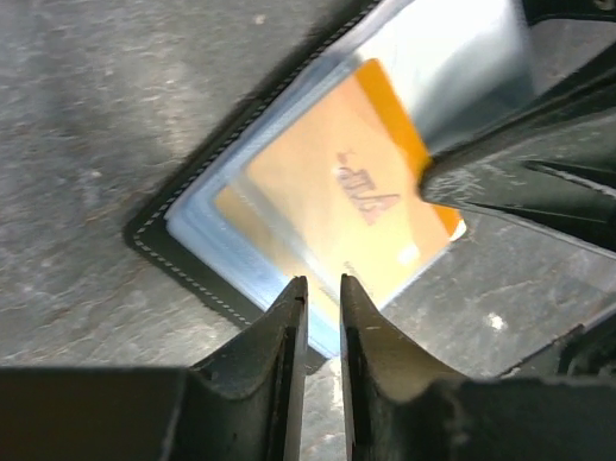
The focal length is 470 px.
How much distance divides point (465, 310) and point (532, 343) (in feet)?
0.314

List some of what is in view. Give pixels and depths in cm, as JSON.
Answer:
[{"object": "yellow-orange credit card", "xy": [333, 193], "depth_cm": 15.6}]

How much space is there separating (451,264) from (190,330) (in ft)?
0.426

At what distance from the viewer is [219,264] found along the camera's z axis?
148 mm

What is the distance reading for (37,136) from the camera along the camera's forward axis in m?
0.118

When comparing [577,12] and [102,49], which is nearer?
[102,49]

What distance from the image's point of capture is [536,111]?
5.93 inches

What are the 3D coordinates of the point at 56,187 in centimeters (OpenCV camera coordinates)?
(-6.6, -1.1, 12.4)

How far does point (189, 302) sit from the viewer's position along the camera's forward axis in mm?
158

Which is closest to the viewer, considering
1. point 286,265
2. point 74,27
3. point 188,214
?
point 74,27

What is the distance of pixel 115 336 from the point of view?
0.488 ft

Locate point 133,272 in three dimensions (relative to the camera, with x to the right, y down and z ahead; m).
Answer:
(-0.053, 0.013, 0.144)

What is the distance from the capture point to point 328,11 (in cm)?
14.6

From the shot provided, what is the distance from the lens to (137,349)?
154mm

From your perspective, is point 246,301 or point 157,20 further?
point 246,301

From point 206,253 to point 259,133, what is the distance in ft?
0.132

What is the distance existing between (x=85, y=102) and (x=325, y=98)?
0.066 metres

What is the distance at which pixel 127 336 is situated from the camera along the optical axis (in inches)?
5.94
